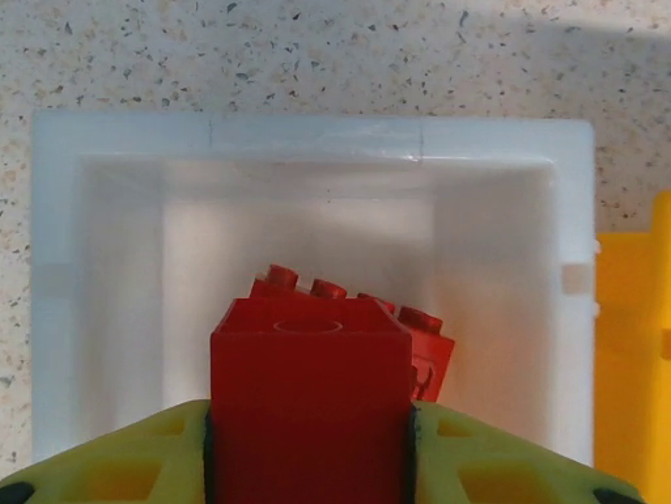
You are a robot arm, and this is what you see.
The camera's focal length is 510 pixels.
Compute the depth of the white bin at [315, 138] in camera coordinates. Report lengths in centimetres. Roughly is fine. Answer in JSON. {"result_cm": 11}
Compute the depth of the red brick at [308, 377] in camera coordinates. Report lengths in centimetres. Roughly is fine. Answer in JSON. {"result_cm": 8}
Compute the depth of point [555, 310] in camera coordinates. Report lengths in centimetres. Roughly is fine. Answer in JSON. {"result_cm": 11}
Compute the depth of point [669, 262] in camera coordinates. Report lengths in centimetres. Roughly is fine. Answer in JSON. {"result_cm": 12}
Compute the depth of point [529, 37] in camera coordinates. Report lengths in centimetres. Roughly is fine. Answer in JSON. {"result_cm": 20}
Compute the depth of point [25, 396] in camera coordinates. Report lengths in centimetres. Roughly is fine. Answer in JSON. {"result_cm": 17}
